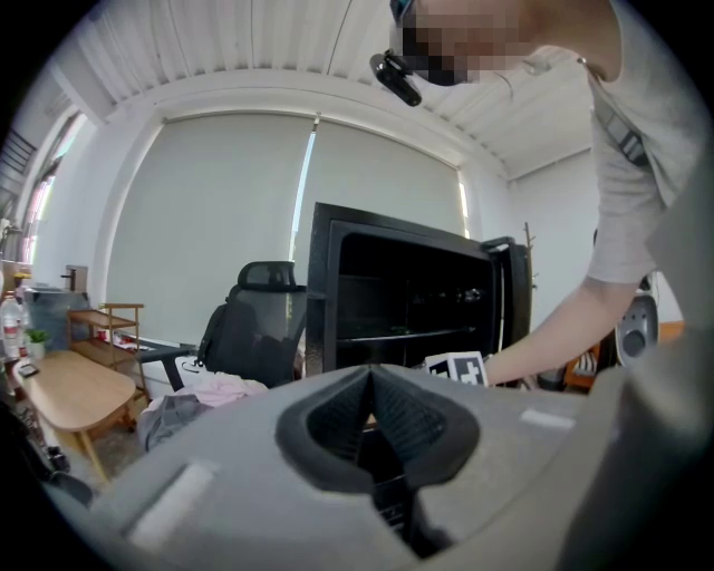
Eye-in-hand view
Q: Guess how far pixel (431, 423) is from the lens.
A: Maybe 2.2 inches.
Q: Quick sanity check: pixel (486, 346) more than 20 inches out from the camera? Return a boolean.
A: false
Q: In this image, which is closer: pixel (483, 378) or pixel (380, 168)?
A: Pixel (483, 378), I think.
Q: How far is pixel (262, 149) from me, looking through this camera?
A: About 44.0 inches.
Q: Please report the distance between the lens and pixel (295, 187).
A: Roughly 47.6 inches.
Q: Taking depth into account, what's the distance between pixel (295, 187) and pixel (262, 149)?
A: Roughly 20.5 inches.
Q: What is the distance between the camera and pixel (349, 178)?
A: It's 53.4 inches away.
